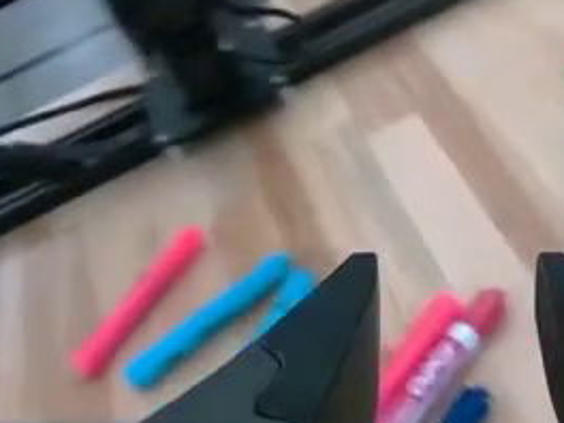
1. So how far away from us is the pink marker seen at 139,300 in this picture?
49.6 centimeters
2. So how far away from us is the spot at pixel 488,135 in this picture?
47.4 centimeters
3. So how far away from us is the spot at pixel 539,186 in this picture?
42.5 centimeters
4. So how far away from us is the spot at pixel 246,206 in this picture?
53.3 centimeters
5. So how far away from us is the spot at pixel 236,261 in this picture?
49.9 centimeters
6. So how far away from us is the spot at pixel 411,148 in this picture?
49.9 centimeters
